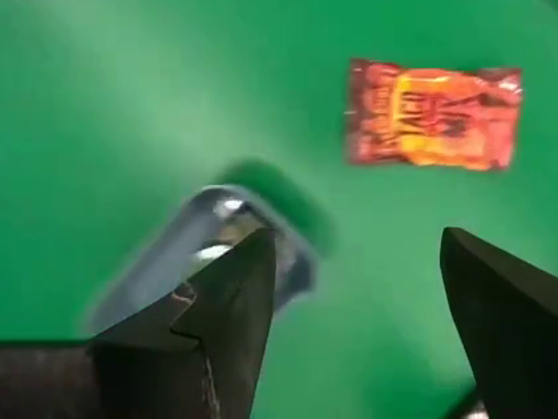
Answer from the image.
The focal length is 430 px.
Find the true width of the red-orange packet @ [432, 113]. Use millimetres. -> Probably around 71 millimetres.
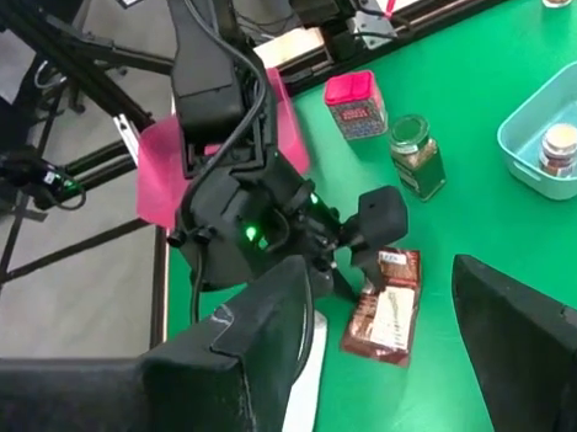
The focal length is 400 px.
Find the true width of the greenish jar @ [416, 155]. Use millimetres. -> Probably around 51 millimetres.
